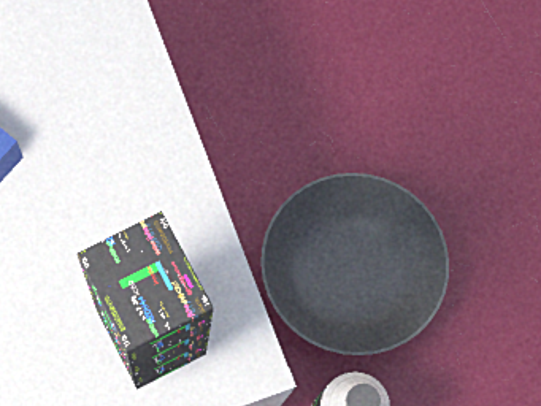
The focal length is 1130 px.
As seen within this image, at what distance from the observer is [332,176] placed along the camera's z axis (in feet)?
3.820

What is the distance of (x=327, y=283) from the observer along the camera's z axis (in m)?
1.180

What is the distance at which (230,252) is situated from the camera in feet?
3.074

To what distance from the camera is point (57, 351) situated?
0.901 metres

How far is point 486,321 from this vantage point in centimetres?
118.6

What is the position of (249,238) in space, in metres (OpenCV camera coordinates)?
(-0.022, 0.038, 1.191)

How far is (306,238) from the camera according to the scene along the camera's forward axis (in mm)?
1187

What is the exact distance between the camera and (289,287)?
1163mm

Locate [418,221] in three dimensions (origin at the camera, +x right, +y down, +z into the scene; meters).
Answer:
(0.149, 0.019, 1.174)

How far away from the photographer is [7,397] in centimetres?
88.7

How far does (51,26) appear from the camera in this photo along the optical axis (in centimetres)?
98.2
